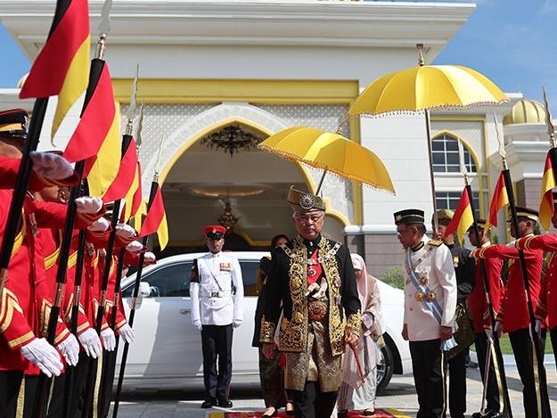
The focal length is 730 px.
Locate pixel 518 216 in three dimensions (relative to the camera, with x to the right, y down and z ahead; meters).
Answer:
(2.14, 0.06, 6.65)

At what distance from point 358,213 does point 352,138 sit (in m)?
1.50

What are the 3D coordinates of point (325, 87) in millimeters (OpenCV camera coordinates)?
(943, -2431, 14699)

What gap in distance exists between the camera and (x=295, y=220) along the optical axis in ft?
16.7

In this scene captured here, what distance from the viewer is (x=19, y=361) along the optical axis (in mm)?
3249

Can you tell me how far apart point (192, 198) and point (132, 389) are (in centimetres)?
1327

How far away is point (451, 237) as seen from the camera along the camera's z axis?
8507 millimetres

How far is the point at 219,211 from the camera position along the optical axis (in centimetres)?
2166

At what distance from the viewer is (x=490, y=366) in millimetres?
6806

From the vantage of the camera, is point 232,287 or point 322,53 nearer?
point 232,287

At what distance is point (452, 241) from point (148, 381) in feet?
12.3

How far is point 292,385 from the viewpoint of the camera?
15.3 ft

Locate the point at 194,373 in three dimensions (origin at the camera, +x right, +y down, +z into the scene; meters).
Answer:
(-0.91, 1.78, 7.96)

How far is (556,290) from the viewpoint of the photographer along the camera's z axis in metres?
5.78

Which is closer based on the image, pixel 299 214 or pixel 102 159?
pixel 102 159

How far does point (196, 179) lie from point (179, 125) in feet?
16.9

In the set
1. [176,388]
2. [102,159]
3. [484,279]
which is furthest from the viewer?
[176,388]

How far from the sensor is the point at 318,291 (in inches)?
191

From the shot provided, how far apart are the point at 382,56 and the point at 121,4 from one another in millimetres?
5254

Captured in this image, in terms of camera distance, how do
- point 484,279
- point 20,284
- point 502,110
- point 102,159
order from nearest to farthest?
point 20,284 < point 102,159 < point 484,279 < point 502,110

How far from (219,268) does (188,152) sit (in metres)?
11.5

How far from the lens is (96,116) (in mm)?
3620

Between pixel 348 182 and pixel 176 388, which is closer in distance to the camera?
pixel 176 388
